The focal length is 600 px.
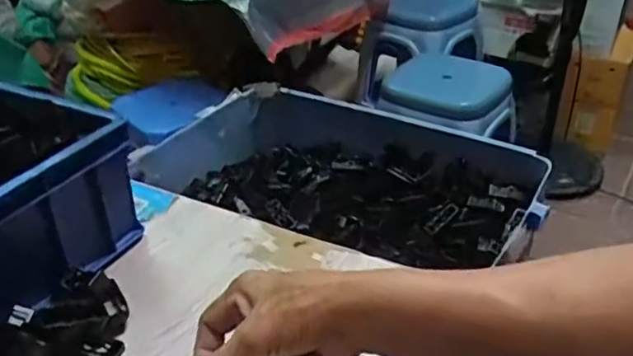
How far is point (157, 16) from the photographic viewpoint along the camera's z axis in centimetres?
168.9

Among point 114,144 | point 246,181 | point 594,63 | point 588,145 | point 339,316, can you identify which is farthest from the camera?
point 588,145

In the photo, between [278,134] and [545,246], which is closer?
[278,134]

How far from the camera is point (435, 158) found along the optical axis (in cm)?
83.4

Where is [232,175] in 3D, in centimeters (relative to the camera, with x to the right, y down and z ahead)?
(-11.7, -0.3, 84.1)

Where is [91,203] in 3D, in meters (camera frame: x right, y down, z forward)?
(-0.194, 0.022, 0.521)

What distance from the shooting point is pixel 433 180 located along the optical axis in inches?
32.96

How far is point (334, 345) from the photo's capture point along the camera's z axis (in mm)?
399

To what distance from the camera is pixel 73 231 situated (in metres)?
0.507

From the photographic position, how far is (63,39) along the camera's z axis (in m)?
2.484

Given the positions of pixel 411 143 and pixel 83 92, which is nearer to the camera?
pixel 411 143

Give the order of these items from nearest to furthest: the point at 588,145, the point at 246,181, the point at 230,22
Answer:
1. the point at 246,181
2. the point at 230,22
3. the point at 588,145

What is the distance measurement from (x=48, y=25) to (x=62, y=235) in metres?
2.223

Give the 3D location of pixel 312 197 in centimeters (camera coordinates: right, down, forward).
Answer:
(-0.5, 2.7, 83.8)

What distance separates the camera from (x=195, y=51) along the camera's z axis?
1.762 meters

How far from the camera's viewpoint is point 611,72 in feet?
7.078

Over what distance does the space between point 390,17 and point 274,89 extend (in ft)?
3.210

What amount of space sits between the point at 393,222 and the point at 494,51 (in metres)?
1.528

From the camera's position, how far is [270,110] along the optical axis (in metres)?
0.945

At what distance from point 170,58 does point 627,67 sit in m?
1.611

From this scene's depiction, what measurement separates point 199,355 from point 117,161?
19.9 centimetres

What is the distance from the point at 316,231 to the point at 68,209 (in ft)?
1.149

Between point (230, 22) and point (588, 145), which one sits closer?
point (230, 22)
